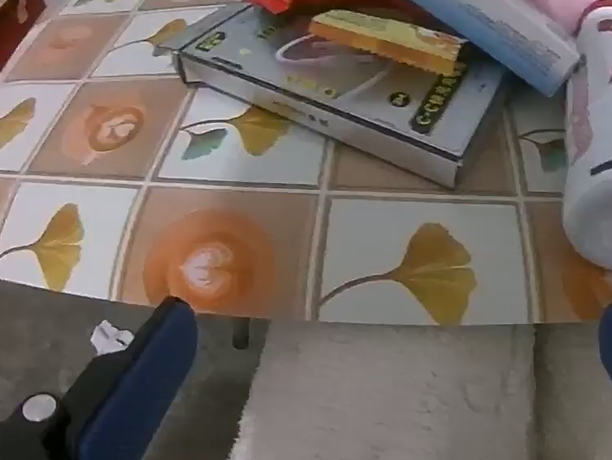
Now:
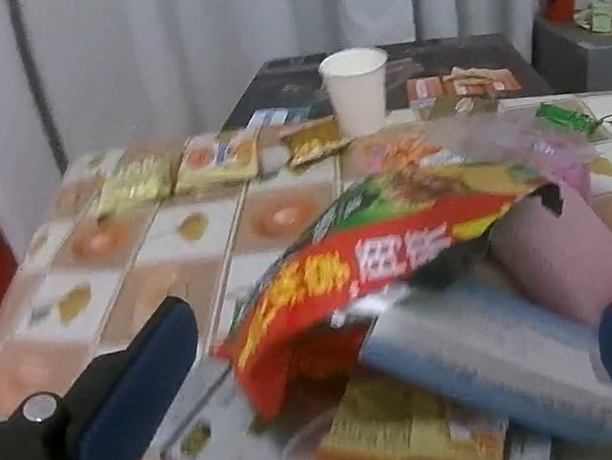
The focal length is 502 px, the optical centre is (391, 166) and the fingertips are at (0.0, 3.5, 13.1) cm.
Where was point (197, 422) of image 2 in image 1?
[215, 32]
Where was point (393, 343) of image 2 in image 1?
out of view
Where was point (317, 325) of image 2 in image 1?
out of view
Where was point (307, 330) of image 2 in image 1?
out of view
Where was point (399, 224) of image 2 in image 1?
out of view
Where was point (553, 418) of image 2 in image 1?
[505, 46]
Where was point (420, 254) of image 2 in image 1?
out of view
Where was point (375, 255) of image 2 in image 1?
out of view
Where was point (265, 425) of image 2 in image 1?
[272, 31]
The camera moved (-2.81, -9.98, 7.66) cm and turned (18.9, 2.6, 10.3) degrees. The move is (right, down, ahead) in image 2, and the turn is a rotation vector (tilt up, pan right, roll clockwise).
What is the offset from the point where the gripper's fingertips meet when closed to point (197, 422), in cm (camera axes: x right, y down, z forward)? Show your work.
Match in image 1: (215, 32)
Lens distortion: too large to triangulate
Depth ≈ 22.6 cm
Right of the camera ≈ -10.3 cm
Down from the camera ≈ 13.5 cm
From the fingertips = (right, down, depth) - fingertips = (-10.3, 13.5, 22.6) - (0.0, 3.5, 13.1) = (-10.3, 10.0, 9.5) cm
If I closed now, would that point be between the fingertips? no
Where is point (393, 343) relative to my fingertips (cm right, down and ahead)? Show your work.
Match in image 1: out of view, so can't triangulate
Depth ≈ 20.6 cm
Right of the camera ≈ 0.1 cm
Down from the camera ≈ 7.6 cm
From the fingertips = (right, down, depth) - fingertips = (0.1, 7.6, 20.6) - (0.0, 3.5, 13.1) = (0.1, 4.1, 7.5) cm
If I closed now, would that point be between the fingertips? no
